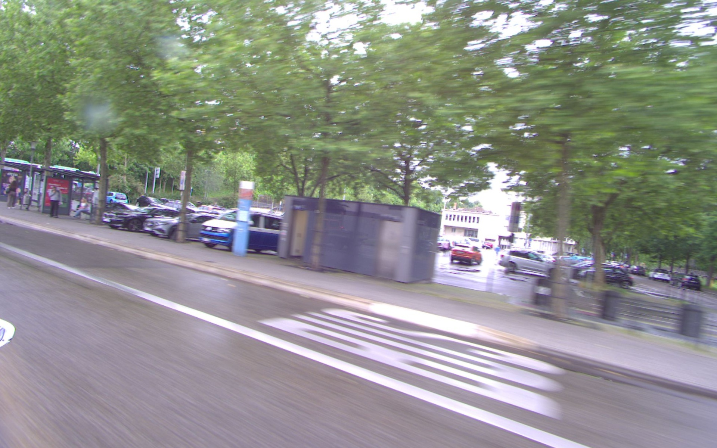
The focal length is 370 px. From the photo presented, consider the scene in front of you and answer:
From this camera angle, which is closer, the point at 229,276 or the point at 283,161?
the point at 229,276

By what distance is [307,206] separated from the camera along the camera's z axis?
15262 millimetres

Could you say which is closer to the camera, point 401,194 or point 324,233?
point 324,233

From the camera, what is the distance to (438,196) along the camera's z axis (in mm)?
26656

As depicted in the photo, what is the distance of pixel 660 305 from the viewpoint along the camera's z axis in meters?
19.5

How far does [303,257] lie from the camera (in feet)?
49.9

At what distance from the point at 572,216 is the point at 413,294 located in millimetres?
18330

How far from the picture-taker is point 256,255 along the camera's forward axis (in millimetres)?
16646

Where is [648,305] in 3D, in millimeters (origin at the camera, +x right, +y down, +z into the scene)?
(14184, 3375, 18142)

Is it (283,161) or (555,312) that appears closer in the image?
(555,312)

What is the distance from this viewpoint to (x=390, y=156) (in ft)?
31.6

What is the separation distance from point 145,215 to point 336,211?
12053 millimetres

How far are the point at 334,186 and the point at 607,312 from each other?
2335 cm

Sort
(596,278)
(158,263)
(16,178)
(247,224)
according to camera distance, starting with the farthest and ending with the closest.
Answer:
(16,178)
(596,278)
(247,224)
(158,263)

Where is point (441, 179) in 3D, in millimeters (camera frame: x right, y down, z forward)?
(2193, -1430, 9929)

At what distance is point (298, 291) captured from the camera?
8.61m

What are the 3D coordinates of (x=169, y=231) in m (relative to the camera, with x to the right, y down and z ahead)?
(-9.31, -0.11, 18.01)

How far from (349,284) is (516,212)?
18.7 m

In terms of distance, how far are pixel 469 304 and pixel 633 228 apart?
23.3m

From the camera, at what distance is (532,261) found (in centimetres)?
2793

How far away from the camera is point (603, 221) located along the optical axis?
2265 centimetres

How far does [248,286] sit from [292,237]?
23.9 ft

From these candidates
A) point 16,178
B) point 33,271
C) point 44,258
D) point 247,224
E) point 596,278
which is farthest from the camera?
point 16,178
